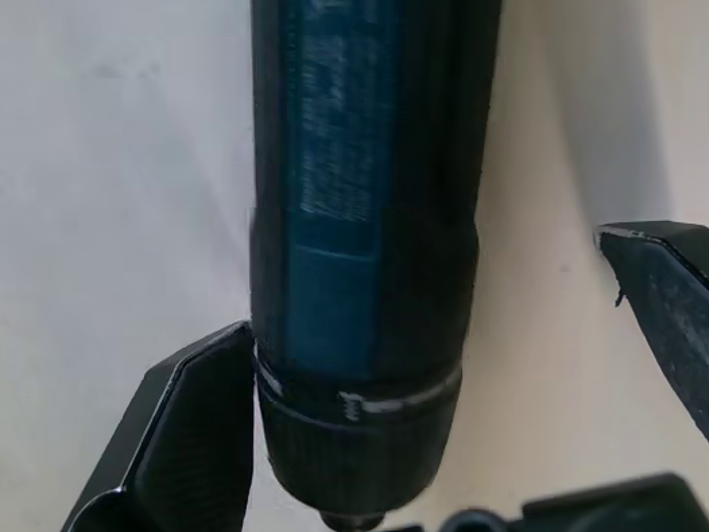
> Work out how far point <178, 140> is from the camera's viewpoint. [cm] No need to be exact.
That's 10 cm.
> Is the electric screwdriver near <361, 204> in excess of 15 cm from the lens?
No.
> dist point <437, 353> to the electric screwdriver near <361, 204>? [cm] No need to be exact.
Roughly 3 cm in a straight line.
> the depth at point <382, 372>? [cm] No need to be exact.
Estimated at 8 cm.
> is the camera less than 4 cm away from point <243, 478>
No.
